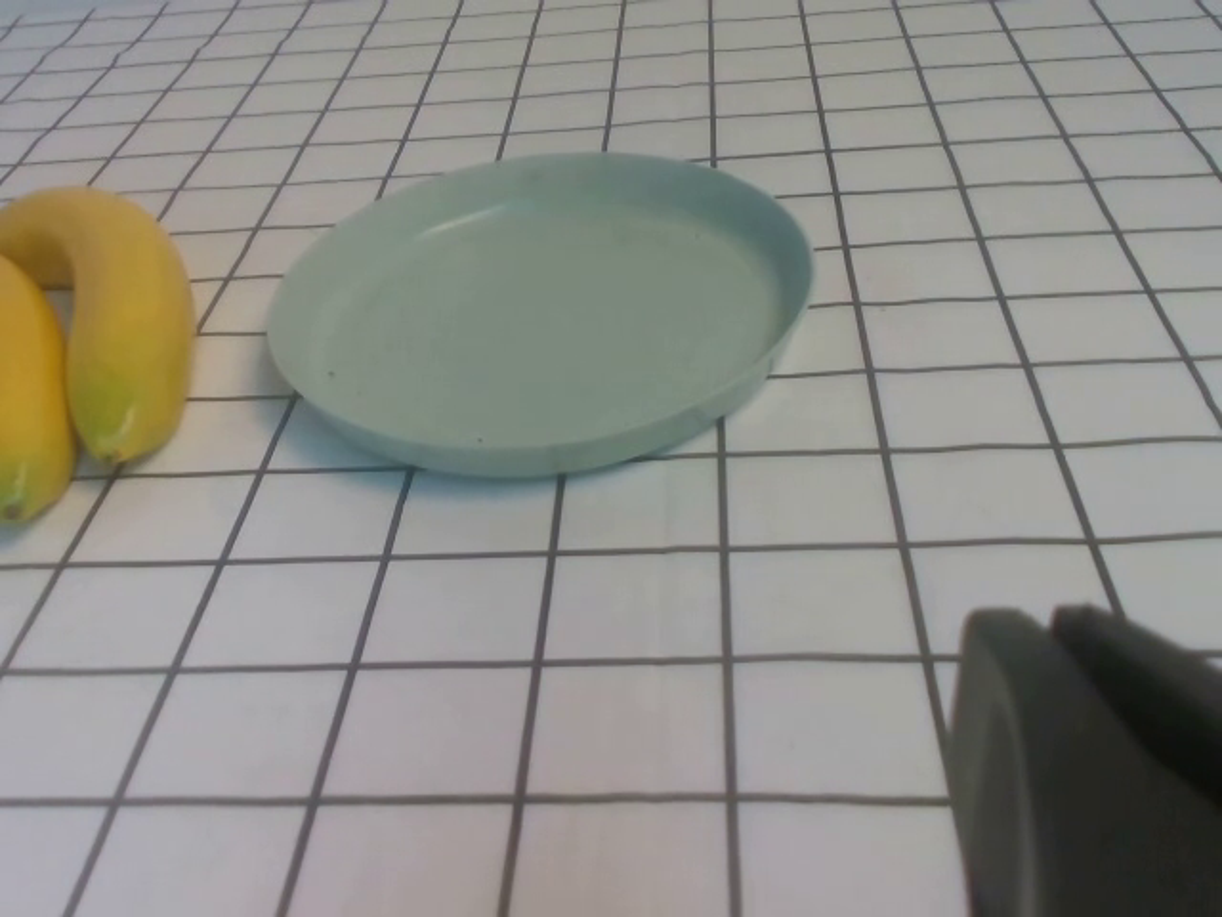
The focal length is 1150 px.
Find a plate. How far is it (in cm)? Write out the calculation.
Location: (527, 316)
Endpoints: (272, 351), (810, 279)
Size in pixels = √((810 - 272)² + (351 - 279)²) = 543 px
Actual size ≈ 18.4 cm
Depth = focal length · actual size / size in pixels = 1150 · 18.4 / 543 = 39.0 cm
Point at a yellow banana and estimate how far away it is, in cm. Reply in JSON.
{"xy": [35, 430], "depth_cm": 33.8}
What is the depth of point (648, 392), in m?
0.376
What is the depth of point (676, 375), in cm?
38.2
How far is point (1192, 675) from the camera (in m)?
0.099
